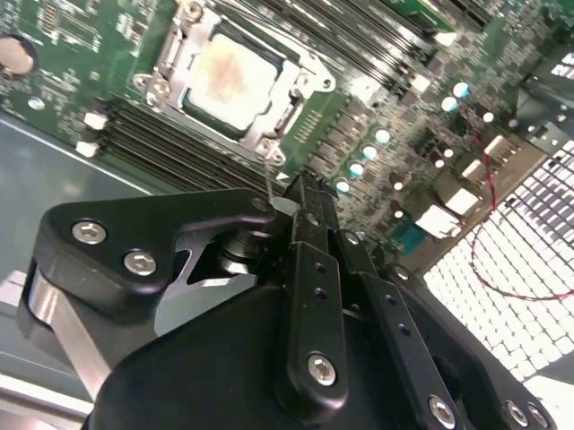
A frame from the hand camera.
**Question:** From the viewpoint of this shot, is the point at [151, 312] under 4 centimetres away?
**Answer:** no

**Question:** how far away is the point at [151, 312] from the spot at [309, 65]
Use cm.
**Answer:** approx. 17.0 centimetres

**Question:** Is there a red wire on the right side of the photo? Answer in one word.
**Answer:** Yes

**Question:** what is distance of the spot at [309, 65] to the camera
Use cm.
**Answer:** approx. 20.0 centimetres

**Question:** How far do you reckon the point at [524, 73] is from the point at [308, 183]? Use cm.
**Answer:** approx. 15.0 centimetres

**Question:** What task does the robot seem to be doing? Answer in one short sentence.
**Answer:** It seems to be working on a computer motherboard.

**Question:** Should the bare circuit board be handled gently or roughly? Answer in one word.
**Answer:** Gently

